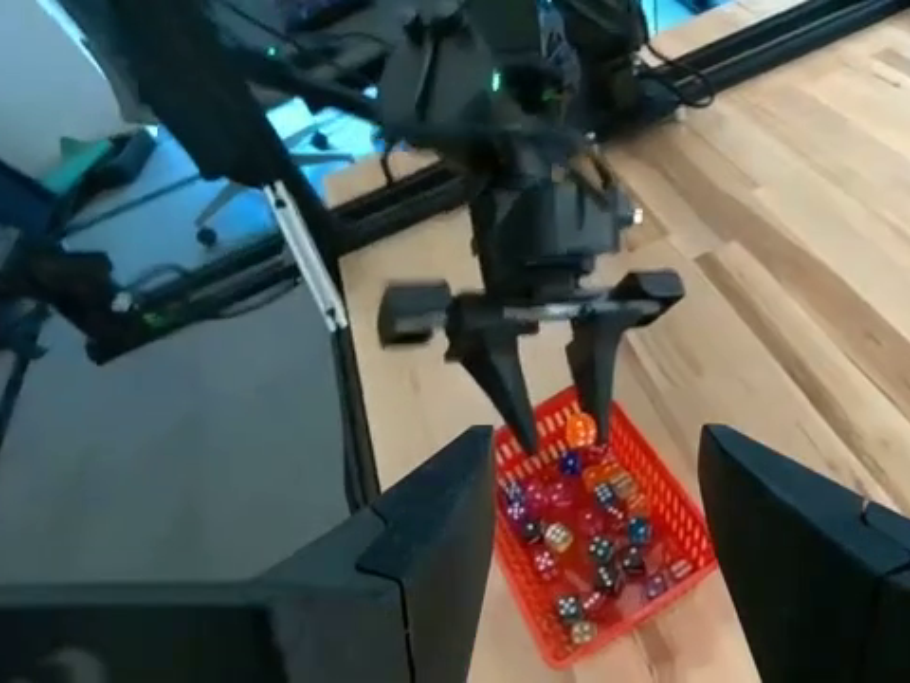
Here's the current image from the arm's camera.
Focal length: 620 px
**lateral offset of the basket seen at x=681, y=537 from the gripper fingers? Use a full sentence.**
The lateral move that lines the hand up with the basket seen at x=681, y=537 is 7.1 cm right.

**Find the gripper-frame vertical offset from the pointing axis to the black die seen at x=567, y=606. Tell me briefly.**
Shift 23.2 cm down.

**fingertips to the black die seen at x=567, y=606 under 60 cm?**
Yes.

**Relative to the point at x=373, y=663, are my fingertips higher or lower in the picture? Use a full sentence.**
The fingertips are higher in the picture.

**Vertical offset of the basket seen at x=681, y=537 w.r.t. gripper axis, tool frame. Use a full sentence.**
Seen from the wrist camera, the basket seen at x=681, y=537 sits off the gripper axis vertically, at 19.6 cm down.

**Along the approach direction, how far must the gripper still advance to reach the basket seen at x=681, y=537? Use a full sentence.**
Measured along the approach axis, the fingertips are short of the basket seen at x=681, y=537 by 22.3 cm.

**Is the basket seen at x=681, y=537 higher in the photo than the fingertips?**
No.

